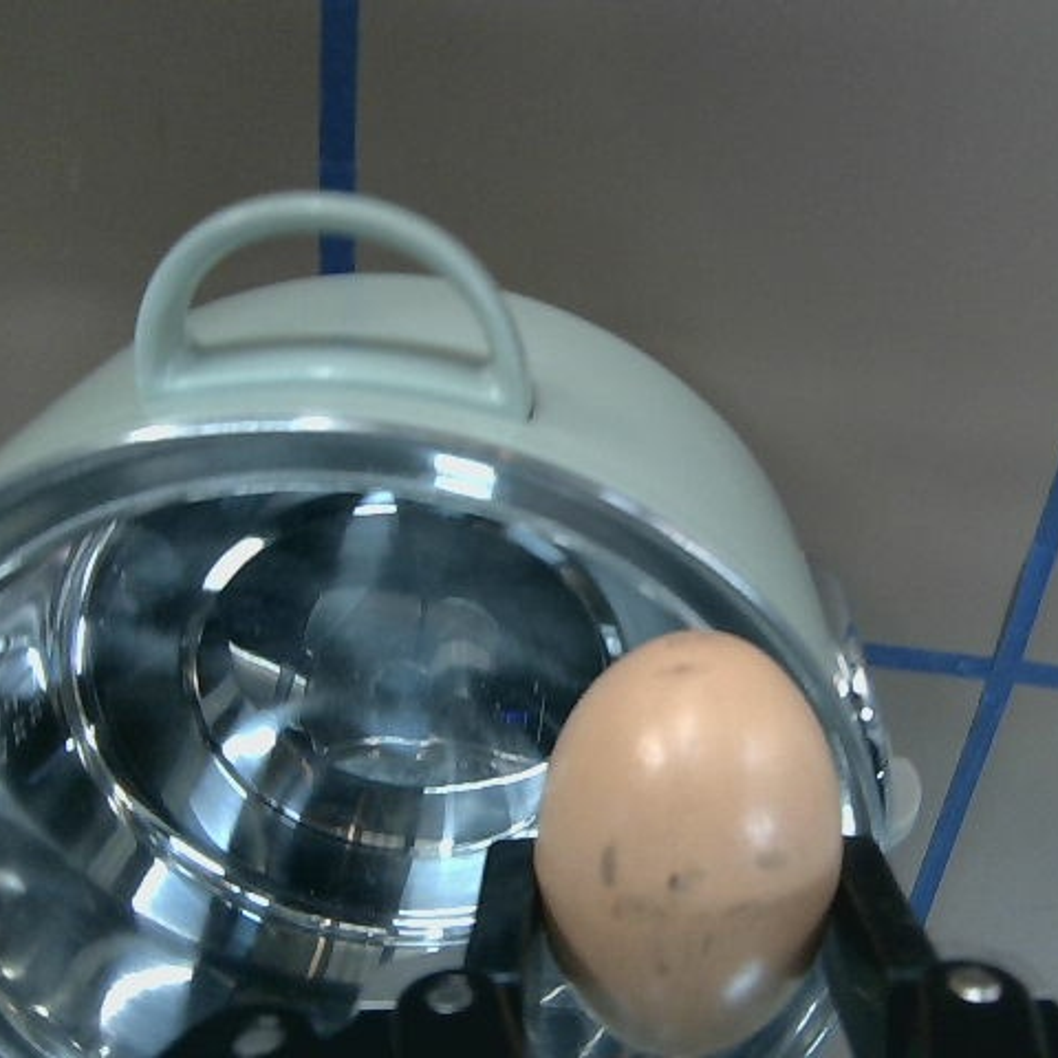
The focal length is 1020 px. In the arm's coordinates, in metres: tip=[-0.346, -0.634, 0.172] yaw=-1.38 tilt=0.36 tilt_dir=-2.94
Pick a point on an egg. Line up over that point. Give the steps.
Egg: pixel (688, 847)
Going straight down, the gripper lands at: (635, 470)
Error right in the picture ~ -0.001 m
Error up in the picture ~ 0.029 m (measured in the arm's xy plane; from this camera angle, the point appears below the landing spot)
Picture right, in the arm's axes = (cos(yaw), sin(yaw)) = (cos(-1.38), sin(-1.38)) = (0.190, -0.982)
Picture up, in the arm's axes = (-sin(yaw), cos(yaw)) = (0.982, 0.190)
Move = error right * picture right + error up * picture up = -0.001 * (0.190, -0.982) + 0.029 * (0.982, 0.190) = (0.028, 0.006) m
Goal = tip + move = (-0.346, -0.634) + (0.028, 0.006) = (-0.318, -0.628) m
Length of the move = sqrt(0.028**2 + 0.006**2) = 0.029 m
Lined up to begin with (within 0.02 m)? 0.029 >= 0.02, so no
